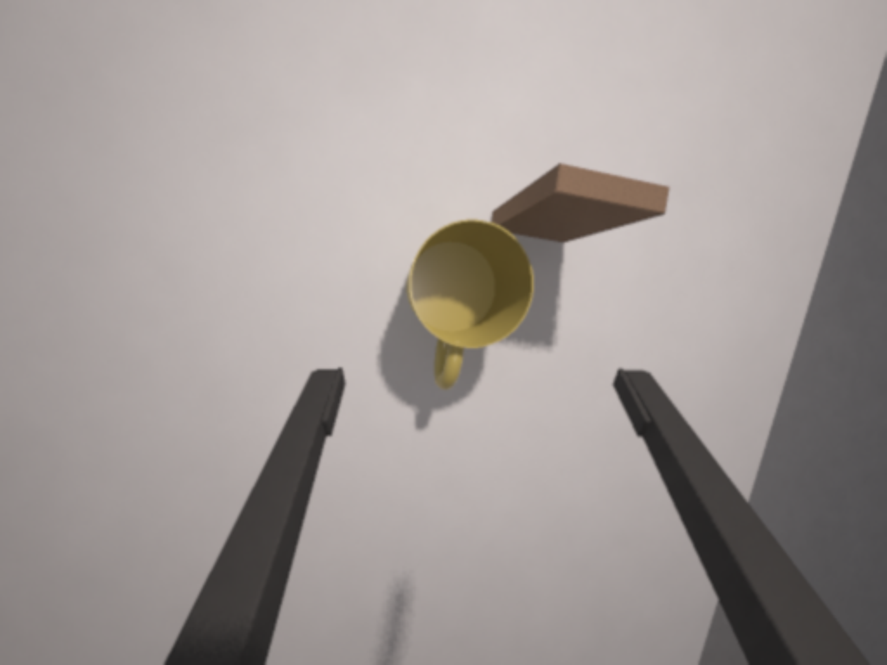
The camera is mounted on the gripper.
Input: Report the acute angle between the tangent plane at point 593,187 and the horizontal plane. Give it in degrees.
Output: 1 degree
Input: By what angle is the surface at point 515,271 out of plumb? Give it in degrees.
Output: 3 degrees
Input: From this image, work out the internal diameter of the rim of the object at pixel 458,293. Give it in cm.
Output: 7 cm
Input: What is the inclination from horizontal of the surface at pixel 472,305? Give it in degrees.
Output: 0 degrees
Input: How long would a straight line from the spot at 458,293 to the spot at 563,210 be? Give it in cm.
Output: 9 cm
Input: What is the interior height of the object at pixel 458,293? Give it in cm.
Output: 6 cm
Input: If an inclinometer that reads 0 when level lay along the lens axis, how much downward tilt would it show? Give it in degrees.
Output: 79 degrees
